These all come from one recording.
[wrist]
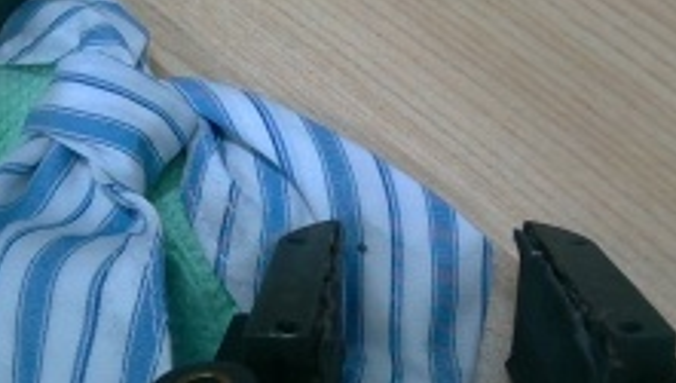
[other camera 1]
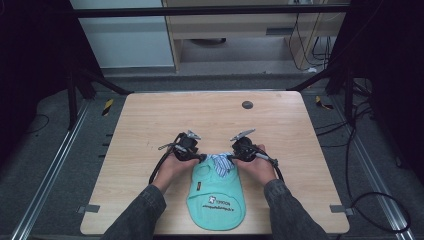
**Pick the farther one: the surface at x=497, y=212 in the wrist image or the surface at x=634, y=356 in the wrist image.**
The surface at x=497, y=212 in the wrist image.

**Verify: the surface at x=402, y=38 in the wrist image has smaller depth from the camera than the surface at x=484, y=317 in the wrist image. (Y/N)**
N.

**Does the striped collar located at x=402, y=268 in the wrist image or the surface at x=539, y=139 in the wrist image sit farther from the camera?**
The surface at x=539, y=139 in the wrist image.

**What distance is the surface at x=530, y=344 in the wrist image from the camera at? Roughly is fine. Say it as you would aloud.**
Nine centimetres.

